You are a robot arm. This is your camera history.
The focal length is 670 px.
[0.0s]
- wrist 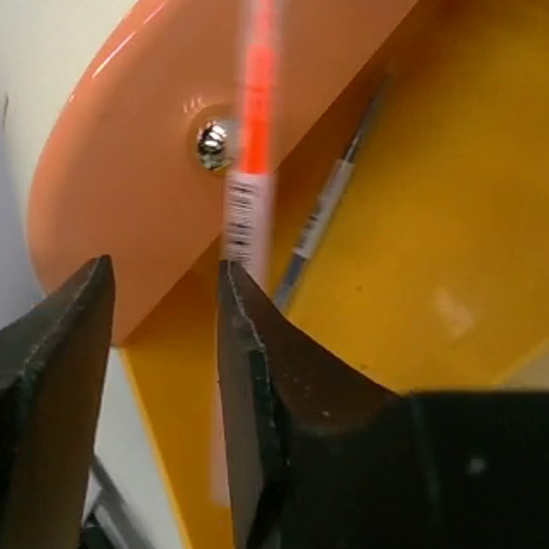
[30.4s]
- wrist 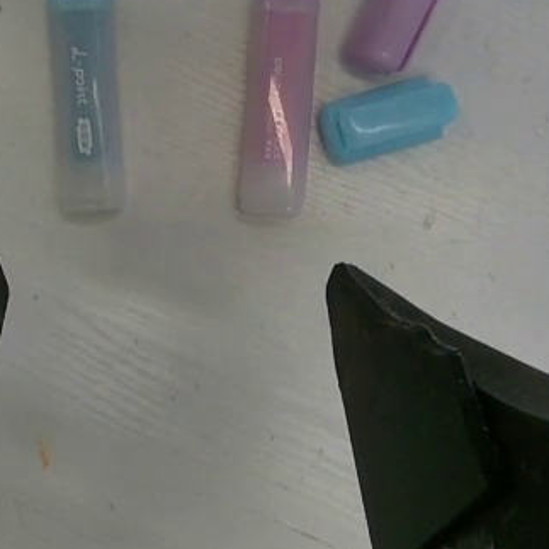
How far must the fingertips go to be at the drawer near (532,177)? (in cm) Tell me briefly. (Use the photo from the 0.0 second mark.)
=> Close to 16.8cm.
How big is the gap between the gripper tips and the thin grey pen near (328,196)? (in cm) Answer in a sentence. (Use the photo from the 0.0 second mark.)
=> The fingertips are 17.5cm from the thin grey pen near (328,196).
